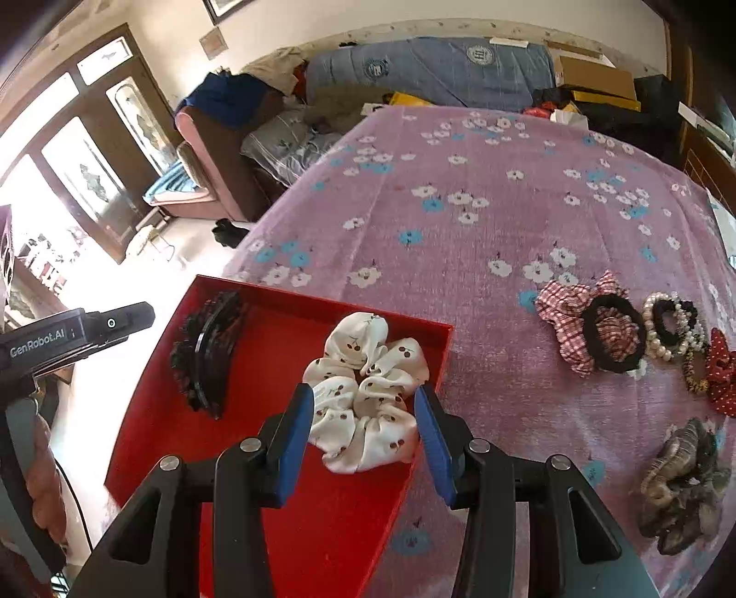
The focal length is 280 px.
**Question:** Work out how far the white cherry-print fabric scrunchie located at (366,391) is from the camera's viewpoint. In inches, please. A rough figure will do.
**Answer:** I'd estimate 6 inches.

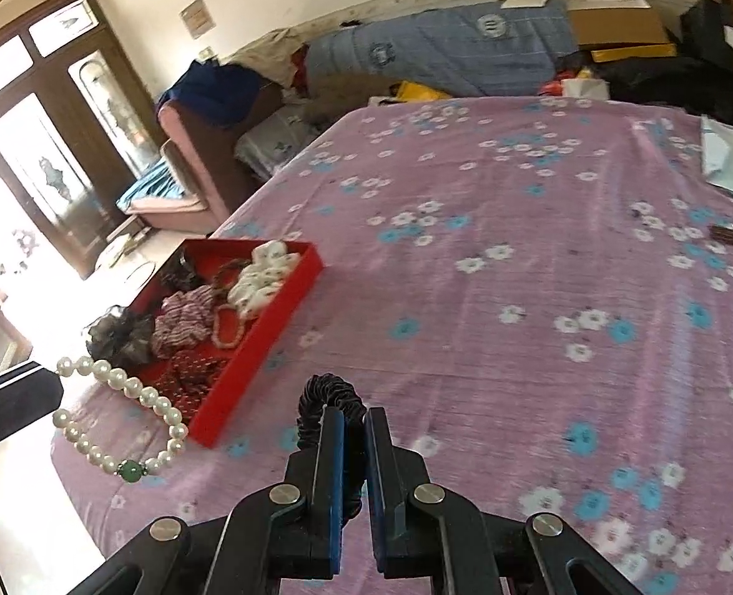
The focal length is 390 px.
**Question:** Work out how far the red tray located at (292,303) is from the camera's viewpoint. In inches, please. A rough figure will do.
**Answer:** I'd estimate 15 inches.

